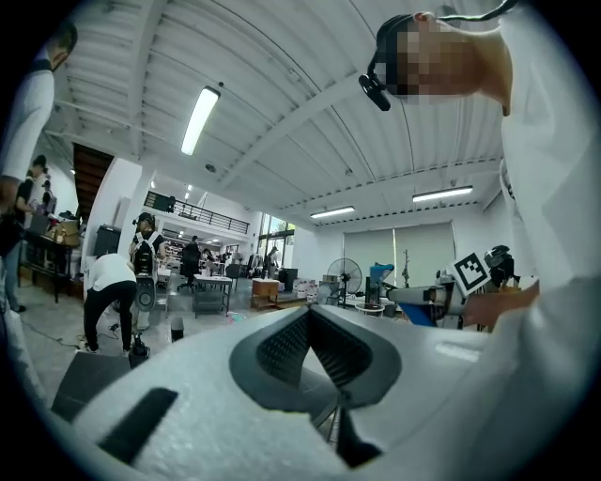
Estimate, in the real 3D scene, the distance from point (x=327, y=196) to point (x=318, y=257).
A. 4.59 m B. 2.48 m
B
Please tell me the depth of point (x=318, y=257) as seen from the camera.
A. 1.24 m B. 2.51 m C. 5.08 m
C
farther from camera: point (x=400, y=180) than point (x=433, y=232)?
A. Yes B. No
B
